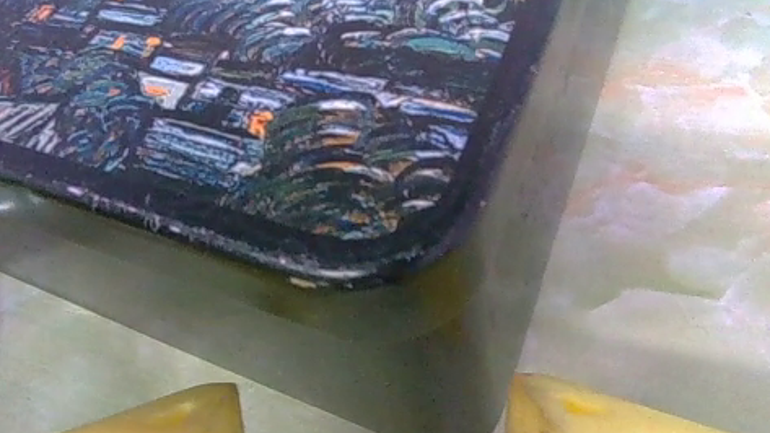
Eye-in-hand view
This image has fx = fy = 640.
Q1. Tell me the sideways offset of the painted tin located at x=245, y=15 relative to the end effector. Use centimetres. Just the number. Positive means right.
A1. -1.8

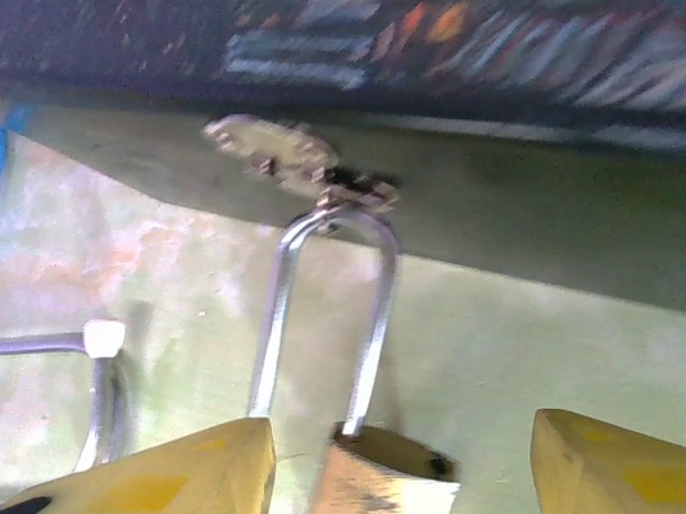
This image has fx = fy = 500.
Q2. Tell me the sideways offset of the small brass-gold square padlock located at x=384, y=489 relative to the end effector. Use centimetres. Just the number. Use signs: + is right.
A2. -0.4

